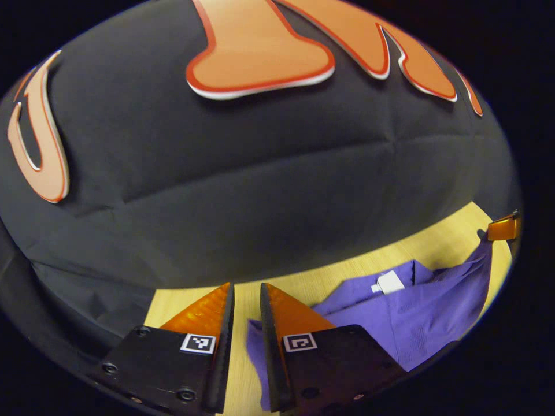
What's farther from the viewpoint: the spot at <206, 237> or the spot at <322, 183>?
The spot at <206, 237>.
What's farther from the viewpoint: the label at pixel <388, 283> or the spot at <281, 309>?
The label at pixel <388, 283>.
What's farther from the viewpoint: the spot at <252, 176> or the spot at <195, 156>?
The spot at <252, 176>.
Give me the direct distance from the spot at <281, 309> to the label at pixel <388, 283>. Report lengths in inches. Roughly is fine.
Approximately 14 in.
How far is the spot at <93, 158> from where the picture was taken (inches)? Roughly is fine.
Approximately 5 in.
